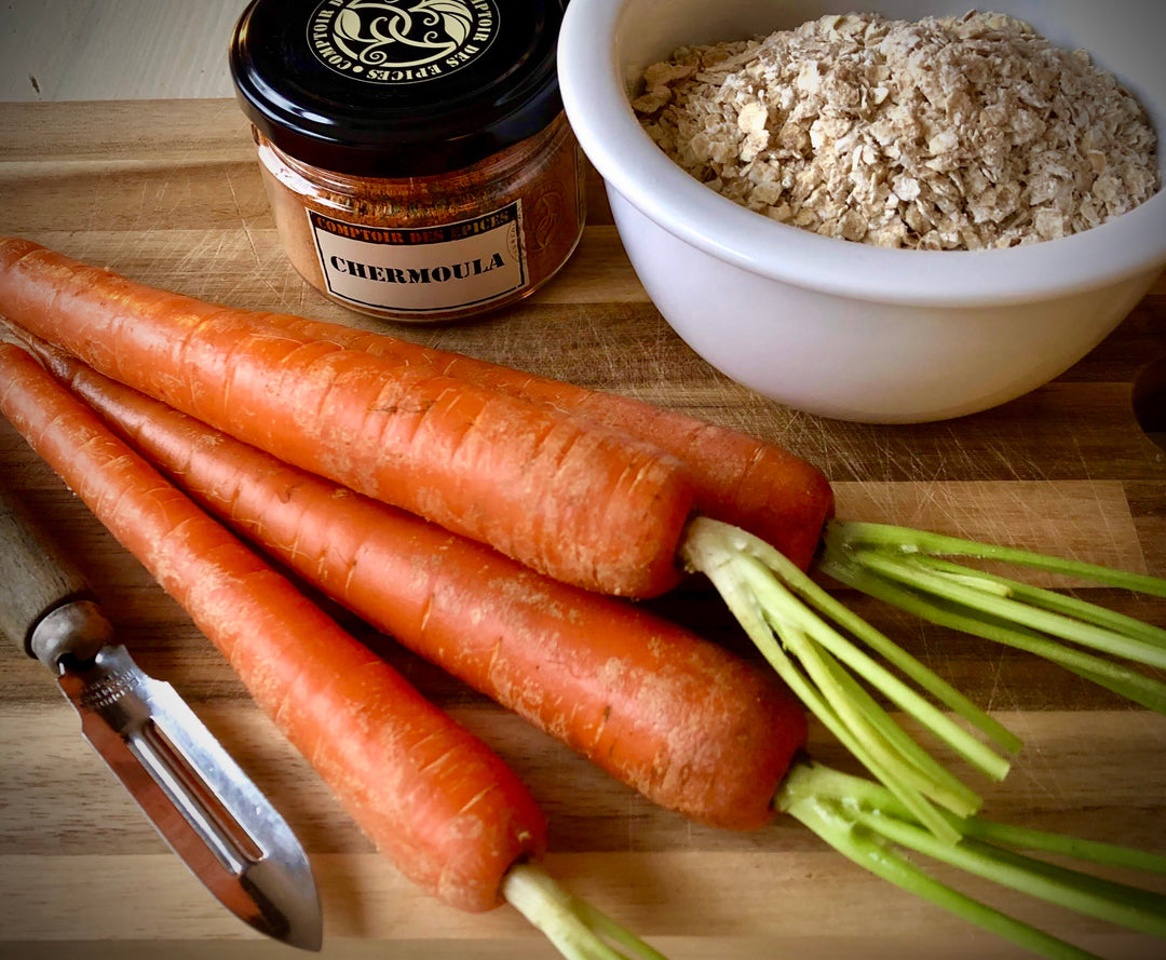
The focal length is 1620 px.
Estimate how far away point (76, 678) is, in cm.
32.4
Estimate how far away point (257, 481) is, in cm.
35.4
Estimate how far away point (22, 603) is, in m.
0.326
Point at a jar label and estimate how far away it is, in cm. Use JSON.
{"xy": [422, 262], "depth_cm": 37.2}
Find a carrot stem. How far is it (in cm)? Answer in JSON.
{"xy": [831, 681], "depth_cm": 29.6}
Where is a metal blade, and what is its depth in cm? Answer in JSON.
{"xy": [195, 797], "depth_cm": 31.2}
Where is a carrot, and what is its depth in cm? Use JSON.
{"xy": [495, 619], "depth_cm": 32.4}
